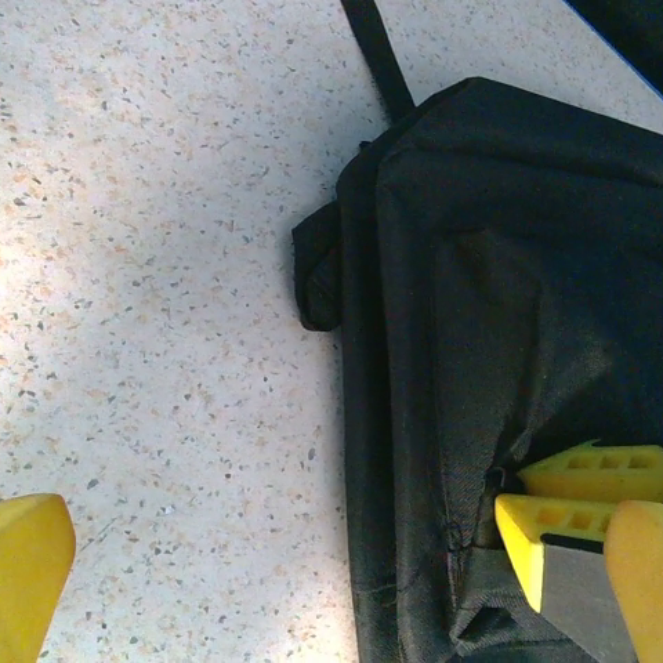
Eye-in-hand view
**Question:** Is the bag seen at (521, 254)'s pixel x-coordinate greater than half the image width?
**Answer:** yes

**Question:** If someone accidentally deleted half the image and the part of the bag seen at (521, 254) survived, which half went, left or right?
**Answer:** left

